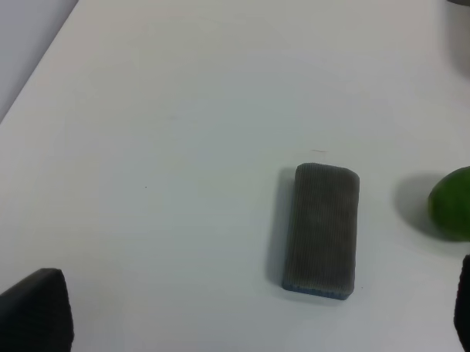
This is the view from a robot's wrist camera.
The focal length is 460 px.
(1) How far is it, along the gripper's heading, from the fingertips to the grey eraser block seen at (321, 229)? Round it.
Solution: About 0.20 metres.
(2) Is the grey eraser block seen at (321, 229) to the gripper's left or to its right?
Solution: Right.
